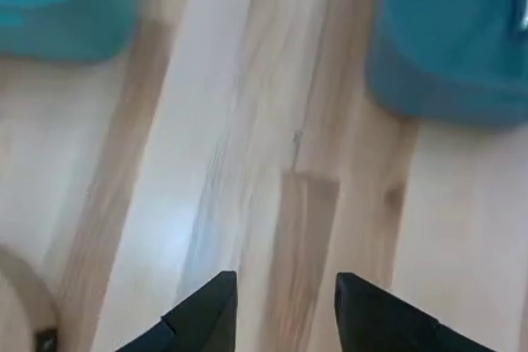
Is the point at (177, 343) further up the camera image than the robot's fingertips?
no
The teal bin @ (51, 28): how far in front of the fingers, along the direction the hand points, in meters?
0.140
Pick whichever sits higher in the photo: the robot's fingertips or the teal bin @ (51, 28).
the teal bin @ (51, 28)
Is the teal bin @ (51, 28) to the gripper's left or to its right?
left
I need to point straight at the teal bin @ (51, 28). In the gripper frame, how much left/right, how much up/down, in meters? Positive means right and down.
[-0.121, -0.081]
